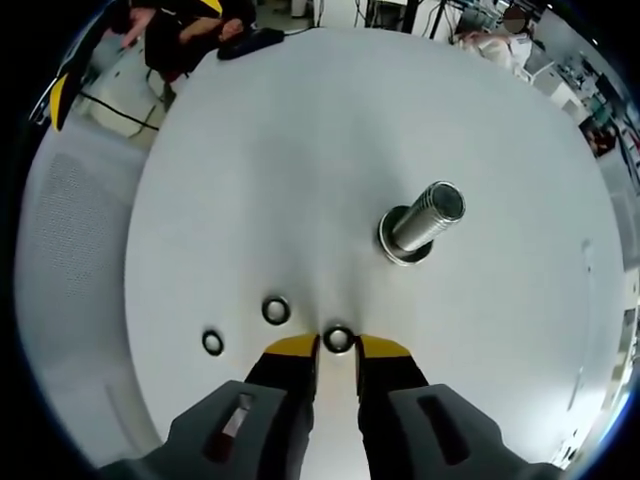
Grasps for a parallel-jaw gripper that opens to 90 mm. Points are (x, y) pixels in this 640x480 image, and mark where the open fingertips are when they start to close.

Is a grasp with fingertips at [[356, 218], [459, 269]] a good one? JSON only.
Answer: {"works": true}

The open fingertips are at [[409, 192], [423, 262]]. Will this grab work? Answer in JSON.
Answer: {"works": true}

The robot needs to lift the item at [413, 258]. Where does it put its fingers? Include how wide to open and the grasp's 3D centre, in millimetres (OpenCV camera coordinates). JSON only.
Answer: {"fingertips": [[386, 180], [447, 273]], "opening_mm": 58, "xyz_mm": [46, -9, 100]}

